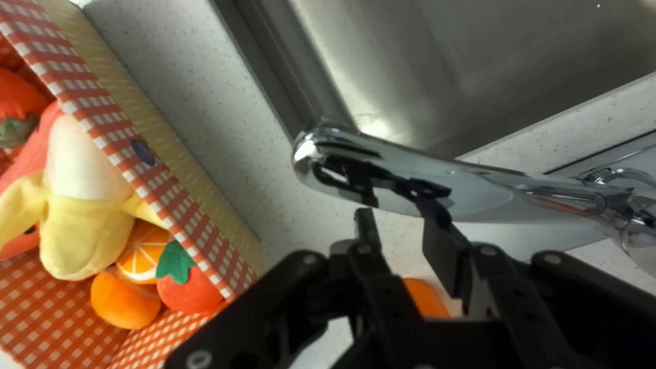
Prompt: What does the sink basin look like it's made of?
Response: Stainless steel

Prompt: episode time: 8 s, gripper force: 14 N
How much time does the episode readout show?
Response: 8 seconds

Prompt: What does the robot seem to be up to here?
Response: It seems to be handling soft toy food near a kitchen sink.

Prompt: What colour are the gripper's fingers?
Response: The gripper's fingers are black.

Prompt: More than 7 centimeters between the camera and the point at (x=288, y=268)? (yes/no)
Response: yes

